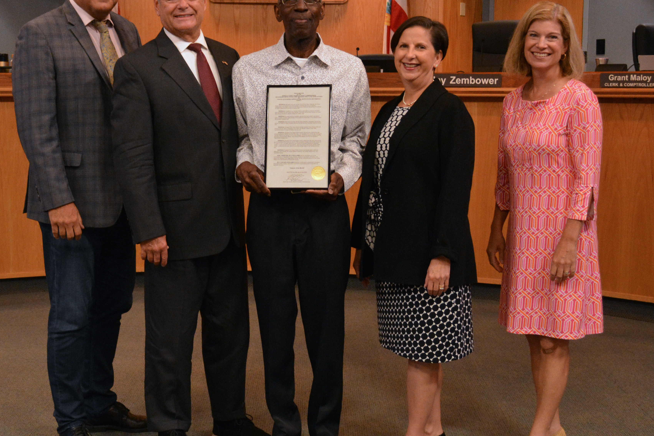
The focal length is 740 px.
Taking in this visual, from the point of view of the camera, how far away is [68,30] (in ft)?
7.70

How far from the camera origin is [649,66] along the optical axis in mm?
4282

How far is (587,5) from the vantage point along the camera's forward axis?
7.11 m

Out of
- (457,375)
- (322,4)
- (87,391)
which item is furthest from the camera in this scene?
(457,375)

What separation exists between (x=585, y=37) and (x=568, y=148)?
17.9 feet

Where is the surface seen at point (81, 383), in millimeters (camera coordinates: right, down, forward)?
(-860, 577, 2591)

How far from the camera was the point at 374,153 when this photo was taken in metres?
2.25

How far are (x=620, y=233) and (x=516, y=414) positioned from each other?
1.52 m

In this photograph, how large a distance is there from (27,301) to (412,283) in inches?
117

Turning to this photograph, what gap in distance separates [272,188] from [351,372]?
1.41 meters

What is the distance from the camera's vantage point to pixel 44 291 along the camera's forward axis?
455 cm

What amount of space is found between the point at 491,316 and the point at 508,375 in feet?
2.97

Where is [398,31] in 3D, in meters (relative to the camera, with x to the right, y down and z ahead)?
(0.21, -0.56, 2.23)

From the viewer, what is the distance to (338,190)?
7.08 ft

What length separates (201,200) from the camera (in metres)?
2.25

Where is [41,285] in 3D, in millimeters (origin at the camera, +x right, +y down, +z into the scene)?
(-1783, 421, 4597)

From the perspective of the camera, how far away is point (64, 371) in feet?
8.04

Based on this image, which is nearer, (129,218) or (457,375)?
(129,218)

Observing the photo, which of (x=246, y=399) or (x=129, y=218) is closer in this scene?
(x=129, y=218)

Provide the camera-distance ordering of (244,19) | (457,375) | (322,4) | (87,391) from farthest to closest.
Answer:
(244,19) > (457,375) > (87,391) > (322,4)

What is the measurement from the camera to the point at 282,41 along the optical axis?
2221 mm

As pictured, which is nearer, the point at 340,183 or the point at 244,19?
the point at 340,183

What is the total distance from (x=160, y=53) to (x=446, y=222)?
0.99m
